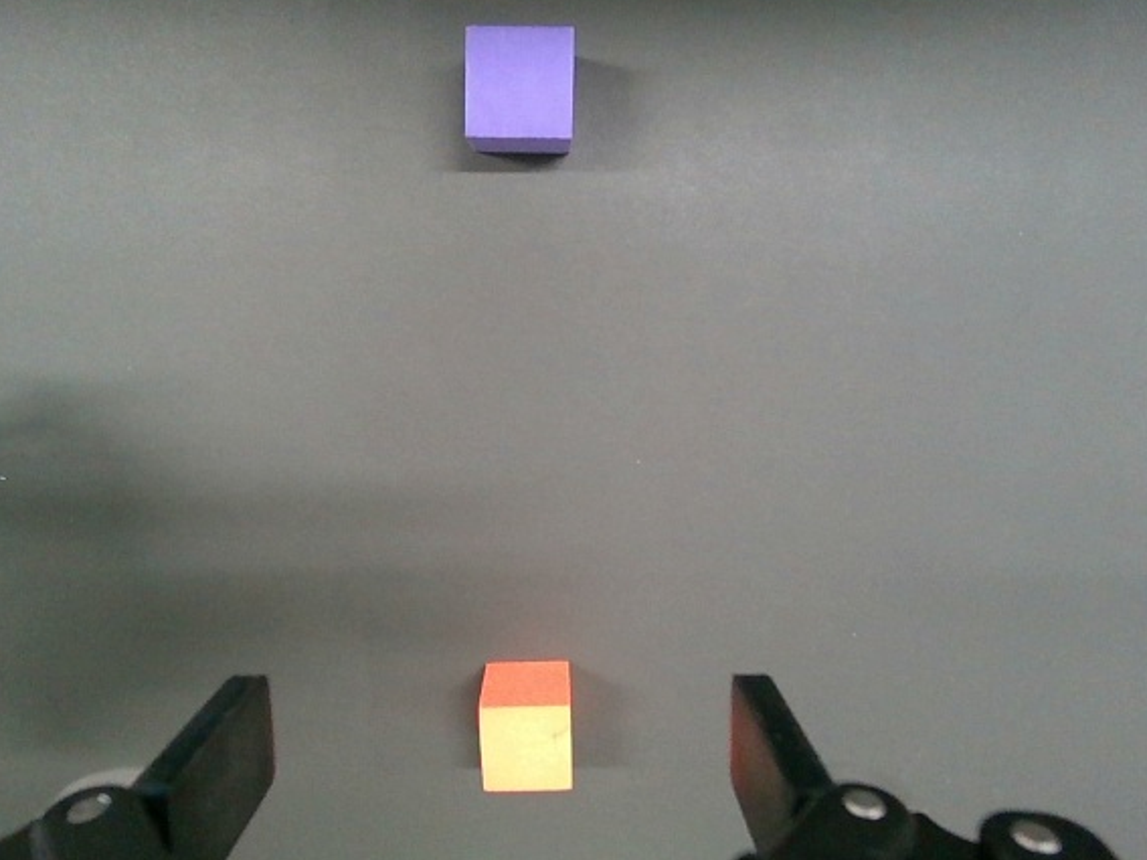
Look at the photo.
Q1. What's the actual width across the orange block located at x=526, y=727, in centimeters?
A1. 6.1 centimetres

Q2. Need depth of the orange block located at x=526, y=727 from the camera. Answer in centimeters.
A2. 51.1 centimetres

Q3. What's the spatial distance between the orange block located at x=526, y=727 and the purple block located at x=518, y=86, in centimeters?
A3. 39.4 centimetres

